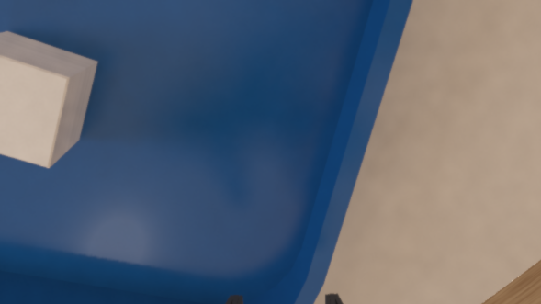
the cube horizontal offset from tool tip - left by 2.8 inches
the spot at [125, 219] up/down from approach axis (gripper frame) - up by 0.5 inches
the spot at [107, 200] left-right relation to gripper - left
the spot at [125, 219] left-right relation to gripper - left
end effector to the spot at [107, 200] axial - 1.4 inches
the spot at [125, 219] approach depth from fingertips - 1.4 inches
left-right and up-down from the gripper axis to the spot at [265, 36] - left by 0.3 inches; up by 3.3 inches
